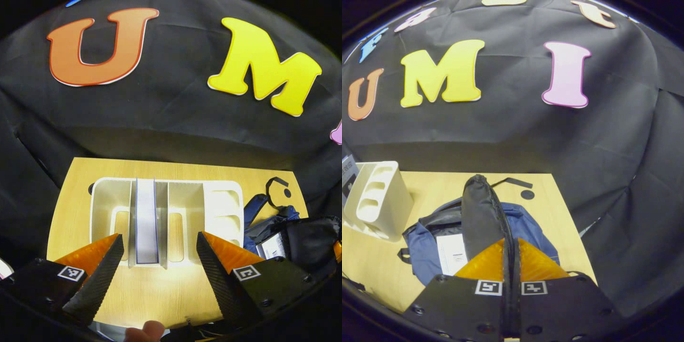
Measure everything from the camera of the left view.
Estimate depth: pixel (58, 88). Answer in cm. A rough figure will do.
The camera is 26 centimeters from pixel (58, 88).

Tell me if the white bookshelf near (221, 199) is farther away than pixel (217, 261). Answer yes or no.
Yes

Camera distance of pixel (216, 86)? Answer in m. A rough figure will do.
It's roughly 0.30 meters from the lens.

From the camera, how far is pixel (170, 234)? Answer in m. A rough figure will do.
It's 0.41 meters away.

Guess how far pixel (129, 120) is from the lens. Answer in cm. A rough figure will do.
It's roughly 39 centimeters from the lens.

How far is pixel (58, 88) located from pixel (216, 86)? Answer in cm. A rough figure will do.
roughly 41 centimeters

